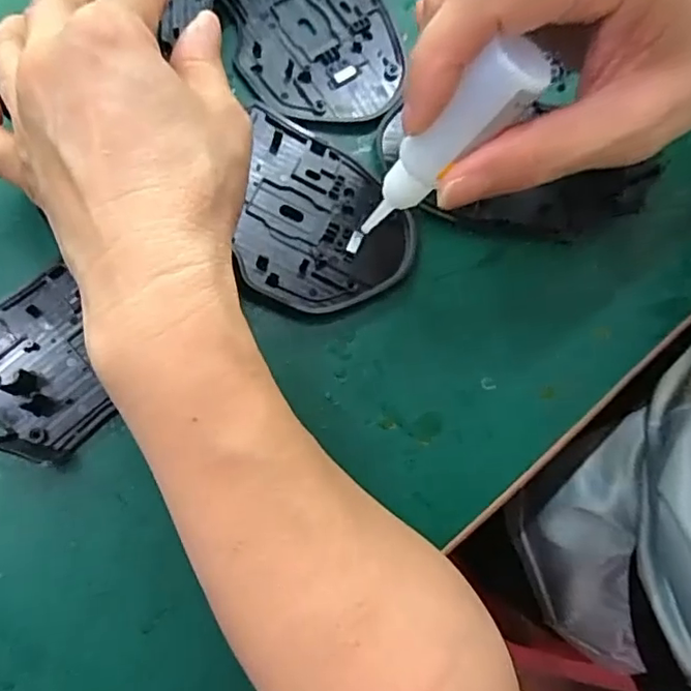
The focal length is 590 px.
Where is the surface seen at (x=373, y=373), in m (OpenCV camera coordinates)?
(0.009, 0.013, 0.258)

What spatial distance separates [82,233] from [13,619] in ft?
0.50

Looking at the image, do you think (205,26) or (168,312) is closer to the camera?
(168,312)

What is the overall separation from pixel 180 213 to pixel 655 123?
0.15 m

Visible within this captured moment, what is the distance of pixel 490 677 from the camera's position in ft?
0.60

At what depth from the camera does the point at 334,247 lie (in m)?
0.26

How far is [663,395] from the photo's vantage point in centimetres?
34.2

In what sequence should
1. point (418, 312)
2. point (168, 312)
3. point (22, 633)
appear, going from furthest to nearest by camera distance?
point (418, 312) > point (22, 633) > point (168, 312)

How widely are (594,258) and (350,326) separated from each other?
0.375ft

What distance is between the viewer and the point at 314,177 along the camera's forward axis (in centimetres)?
27.2

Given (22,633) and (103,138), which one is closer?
(103,138)

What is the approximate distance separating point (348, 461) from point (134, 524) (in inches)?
3.59

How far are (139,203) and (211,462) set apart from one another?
0.254 ft

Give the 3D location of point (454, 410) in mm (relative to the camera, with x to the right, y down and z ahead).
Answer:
(43, 29, 263)

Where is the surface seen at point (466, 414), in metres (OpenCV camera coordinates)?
(0.048, 0.031, 0.264)

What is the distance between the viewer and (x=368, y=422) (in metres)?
0.25

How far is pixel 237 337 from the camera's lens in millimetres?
169

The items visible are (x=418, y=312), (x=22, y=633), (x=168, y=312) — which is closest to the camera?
(x=168, y=312)

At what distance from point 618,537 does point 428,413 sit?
0.17 meters

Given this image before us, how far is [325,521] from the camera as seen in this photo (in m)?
0.17

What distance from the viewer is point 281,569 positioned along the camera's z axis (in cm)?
16.5

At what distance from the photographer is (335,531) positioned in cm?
17.3
